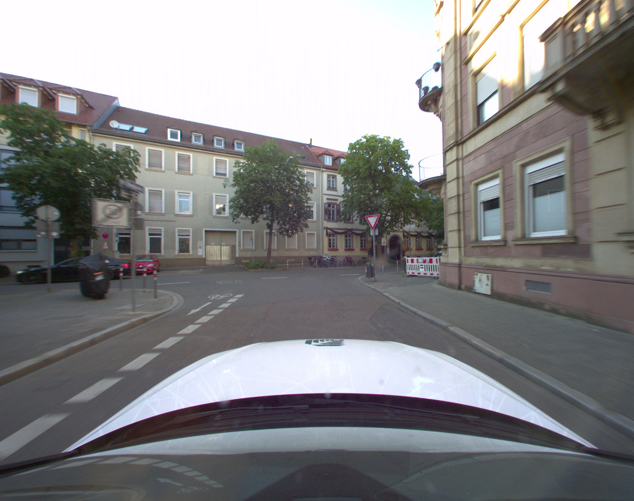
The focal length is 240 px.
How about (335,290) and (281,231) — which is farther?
(281,231)

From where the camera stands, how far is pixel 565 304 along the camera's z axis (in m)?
4.93

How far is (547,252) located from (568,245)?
453 mm

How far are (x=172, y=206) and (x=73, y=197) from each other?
8481 mm

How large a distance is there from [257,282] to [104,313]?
20.8ft

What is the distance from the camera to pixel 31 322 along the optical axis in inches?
200

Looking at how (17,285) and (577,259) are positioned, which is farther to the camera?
(17,285)

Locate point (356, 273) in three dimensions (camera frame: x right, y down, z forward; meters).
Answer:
(2.47, 1.72, 16.63)

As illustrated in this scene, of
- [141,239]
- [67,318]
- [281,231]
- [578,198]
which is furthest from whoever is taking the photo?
[281,231]

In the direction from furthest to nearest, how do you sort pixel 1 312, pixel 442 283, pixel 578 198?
pixel 442 283
pixel 1 312
pixel 578 198

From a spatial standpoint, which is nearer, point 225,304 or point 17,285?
point 225,304

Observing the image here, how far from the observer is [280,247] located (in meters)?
27.7

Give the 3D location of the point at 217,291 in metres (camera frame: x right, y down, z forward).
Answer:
(-4.04, 1.64, 9.20)

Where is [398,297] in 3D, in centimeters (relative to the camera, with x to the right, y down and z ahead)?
(258, 159, 797)

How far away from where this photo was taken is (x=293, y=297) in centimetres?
781

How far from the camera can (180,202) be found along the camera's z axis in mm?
27435

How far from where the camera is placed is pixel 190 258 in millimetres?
23690

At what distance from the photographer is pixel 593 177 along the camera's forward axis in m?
4.39

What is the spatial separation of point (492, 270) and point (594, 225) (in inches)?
107

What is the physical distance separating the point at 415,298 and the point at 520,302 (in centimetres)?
263

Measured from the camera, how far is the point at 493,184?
23.3ft

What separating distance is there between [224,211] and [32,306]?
67.5 ft

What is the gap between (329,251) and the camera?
99.8 feet
